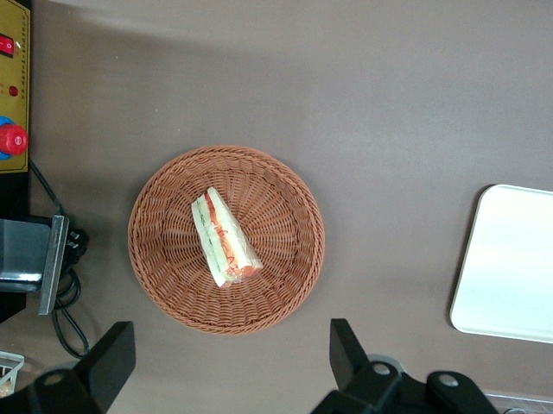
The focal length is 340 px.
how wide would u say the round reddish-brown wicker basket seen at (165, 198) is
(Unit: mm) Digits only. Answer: 293
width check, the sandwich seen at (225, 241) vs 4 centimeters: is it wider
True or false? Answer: True.
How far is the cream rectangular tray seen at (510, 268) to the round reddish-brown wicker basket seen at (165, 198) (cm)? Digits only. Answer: 59.0
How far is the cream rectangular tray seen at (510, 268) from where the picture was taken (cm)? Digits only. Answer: 57.6
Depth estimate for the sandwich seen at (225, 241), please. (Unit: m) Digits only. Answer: 0.454
